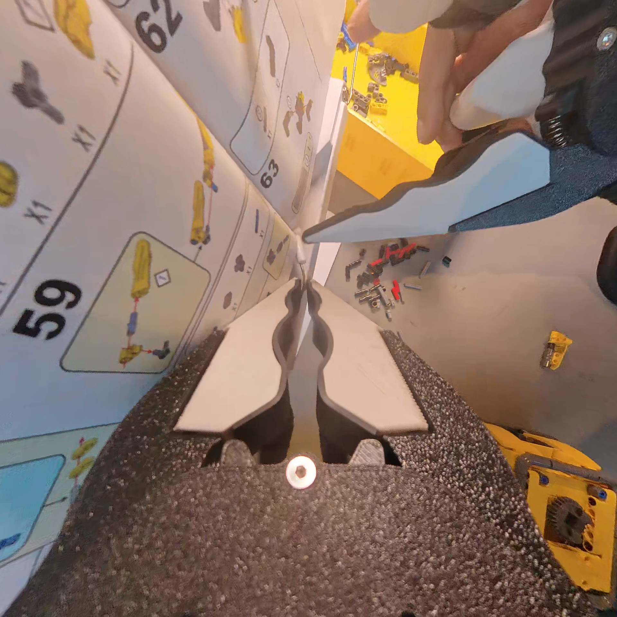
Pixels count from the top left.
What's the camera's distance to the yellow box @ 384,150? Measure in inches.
About 10.2 inches from the camera.
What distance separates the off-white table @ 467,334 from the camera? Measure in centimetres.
That's 33.0 centimetres.
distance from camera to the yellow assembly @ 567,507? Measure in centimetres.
Approximately 19.7 centimetres.
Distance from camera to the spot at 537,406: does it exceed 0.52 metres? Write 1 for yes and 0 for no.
0
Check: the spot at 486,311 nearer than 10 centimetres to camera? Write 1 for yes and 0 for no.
0
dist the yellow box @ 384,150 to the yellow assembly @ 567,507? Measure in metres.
Roughly 0.338 metres in a straight line.
